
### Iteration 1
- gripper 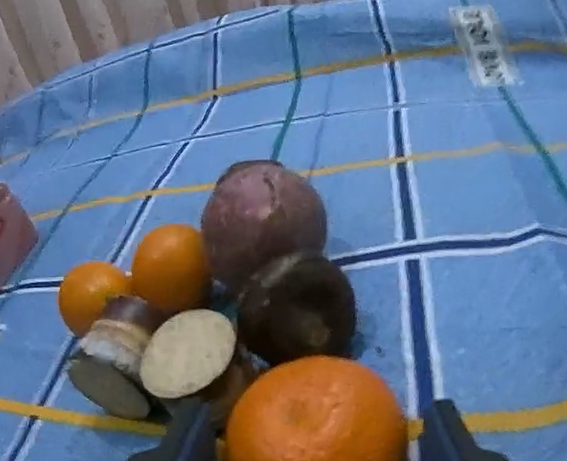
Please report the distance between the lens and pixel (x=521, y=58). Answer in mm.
331mm

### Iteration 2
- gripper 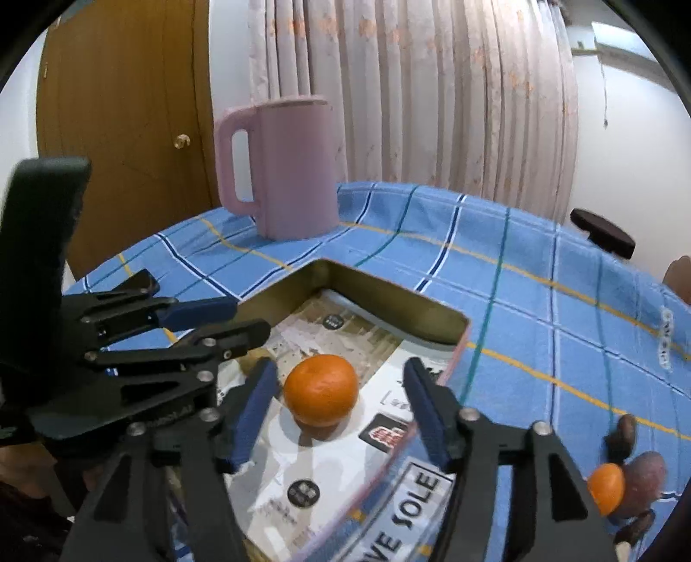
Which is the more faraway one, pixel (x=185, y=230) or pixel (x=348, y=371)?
pixel (x=185, y=230)
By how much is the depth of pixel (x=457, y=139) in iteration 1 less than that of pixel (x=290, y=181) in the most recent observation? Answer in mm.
90mm
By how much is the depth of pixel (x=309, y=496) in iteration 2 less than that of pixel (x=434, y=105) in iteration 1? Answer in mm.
187mm
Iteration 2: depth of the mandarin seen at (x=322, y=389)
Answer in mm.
137mm
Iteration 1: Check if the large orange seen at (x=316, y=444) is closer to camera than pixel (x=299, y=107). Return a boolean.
true
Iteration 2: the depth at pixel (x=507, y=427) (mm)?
69mm
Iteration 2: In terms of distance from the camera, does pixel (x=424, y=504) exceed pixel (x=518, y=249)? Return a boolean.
false
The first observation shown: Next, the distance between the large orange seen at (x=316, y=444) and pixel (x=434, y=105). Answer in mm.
262mm
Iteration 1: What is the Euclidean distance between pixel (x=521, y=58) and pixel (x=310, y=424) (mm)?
344mm
